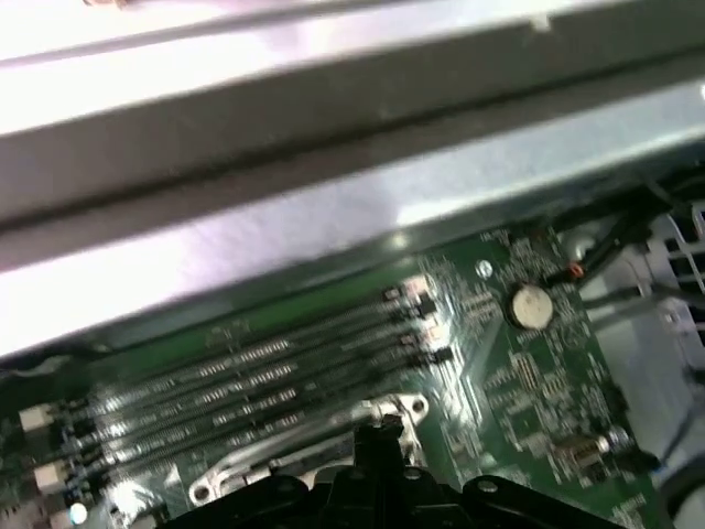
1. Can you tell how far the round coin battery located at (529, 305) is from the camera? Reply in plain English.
The range from the camera to the round coin battery located at (529, 305) is 8.0 in.
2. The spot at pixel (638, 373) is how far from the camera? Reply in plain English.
The depth of the spot at pixel (638, 373) is 9.0 in.
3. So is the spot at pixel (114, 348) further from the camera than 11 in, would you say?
no
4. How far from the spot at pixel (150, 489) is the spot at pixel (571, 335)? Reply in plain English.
Measured point to point, the spot at pixel (571, 335) and the spot at pixel (150, 489) are 7.8 in apart.
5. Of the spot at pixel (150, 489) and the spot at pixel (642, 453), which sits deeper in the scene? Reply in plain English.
Given the spot at pixel (150, 489) and the spot at pixel (642, 453), the farther one from the lens is the spot at pixel (642, 453).
